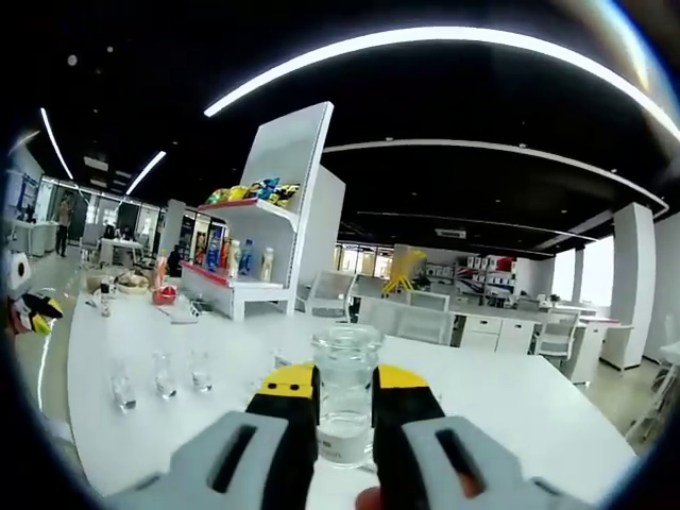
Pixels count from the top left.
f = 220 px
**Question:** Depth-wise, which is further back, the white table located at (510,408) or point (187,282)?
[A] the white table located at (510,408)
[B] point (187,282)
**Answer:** [B]

